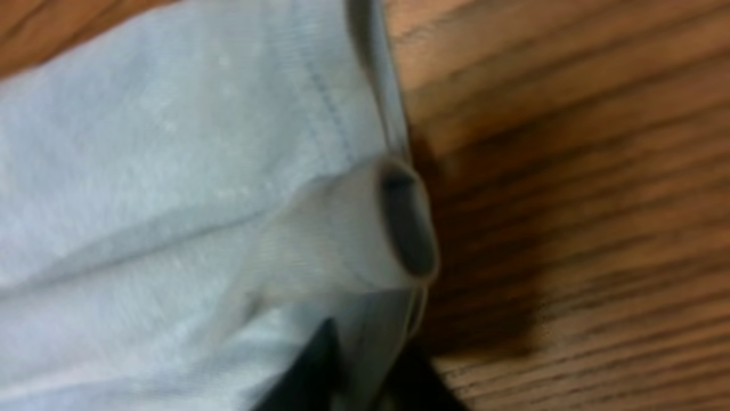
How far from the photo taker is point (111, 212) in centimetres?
10.1

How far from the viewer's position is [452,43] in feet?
0.259

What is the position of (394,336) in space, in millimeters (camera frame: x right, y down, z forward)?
(7, 29, 81)

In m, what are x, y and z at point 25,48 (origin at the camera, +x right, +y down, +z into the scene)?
(-0.092, -0.042, 0.100)

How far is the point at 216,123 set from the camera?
0.091 metres

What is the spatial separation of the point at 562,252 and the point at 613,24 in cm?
4.8

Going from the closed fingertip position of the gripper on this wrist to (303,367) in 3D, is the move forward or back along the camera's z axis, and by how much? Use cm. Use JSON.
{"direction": "back", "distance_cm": 2.8}

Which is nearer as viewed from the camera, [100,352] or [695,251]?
[695,251]

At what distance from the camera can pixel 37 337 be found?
116 mm

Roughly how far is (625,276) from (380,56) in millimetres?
74

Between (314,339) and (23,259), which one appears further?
(23,259)

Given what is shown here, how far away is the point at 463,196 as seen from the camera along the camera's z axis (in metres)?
0.086

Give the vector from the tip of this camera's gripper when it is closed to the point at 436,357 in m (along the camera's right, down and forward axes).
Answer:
(0.020, 0.005, 0.001)

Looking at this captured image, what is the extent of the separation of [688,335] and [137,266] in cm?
13.9

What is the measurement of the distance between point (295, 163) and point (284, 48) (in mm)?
26

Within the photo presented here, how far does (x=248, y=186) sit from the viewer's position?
0.092 m

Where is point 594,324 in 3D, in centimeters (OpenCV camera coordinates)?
(5.5, 2.8, 8.6)

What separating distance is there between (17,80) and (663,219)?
16.5 centimetres

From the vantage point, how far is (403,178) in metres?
0.085

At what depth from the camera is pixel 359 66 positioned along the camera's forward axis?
8.3 cm

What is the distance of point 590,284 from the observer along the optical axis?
84 mm

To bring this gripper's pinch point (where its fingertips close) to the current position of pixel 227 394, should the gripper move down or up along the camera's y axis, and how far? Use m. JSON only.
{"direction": "down", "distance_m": 0.021}

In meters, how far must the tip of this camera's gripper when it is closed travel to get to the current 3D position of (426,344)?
0.017
